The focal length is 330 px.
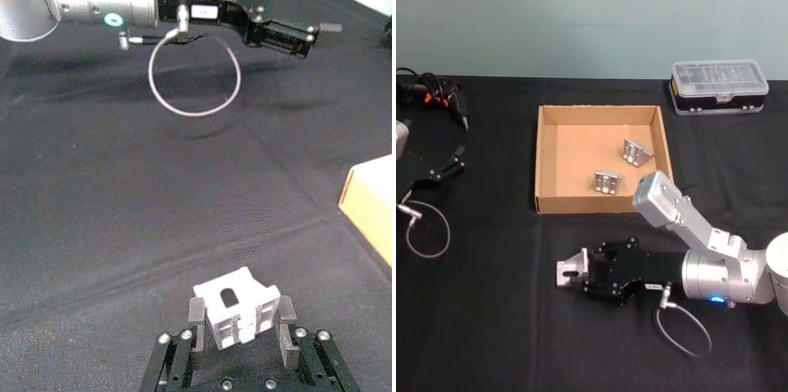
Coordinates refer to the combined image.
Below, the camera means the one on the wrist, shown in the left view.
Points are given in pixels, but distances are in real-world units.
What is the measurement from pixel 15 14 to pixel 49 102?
0.11 m

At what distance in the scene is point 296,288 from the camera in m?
0.21

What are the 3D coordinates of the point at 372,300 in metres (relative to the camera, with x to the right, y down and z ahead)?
(0.109, 0.065, 0.197)

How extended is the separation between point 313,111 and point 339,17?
30.4cm

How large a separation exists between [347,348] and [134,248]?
0.485ft

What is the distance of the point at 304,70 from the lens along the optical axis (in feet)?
1.33

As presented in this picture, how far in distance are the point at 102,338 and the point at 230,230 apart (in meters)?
0.11

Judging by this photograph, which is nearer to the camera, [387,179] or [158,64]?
[387,179]

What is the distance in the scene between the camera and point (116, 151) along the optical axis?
0.31 m

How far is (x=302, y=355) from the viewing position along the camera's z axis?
12.5cm

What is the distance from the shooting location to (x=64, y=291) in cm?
21.7

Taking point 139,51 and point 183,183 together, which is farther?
point 139,51

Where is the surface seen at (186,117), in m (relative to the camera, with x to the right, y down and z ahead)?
(-0.010, -0.081, 0.343)

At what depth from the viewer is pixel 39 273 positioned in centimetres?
22.7

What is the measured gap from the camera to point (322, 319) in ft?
0.63

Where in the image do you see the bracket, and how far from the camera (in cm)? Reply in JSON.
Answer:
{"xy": [237, 315], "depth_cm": 14.6}

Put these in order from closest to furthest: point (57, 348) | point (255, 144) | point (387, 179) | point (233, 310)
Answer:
point (233, 310) → point (57, 348) → point (387, 179) → point (255, 144)

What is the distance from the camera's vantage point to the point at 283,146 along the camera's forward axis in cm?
30.5
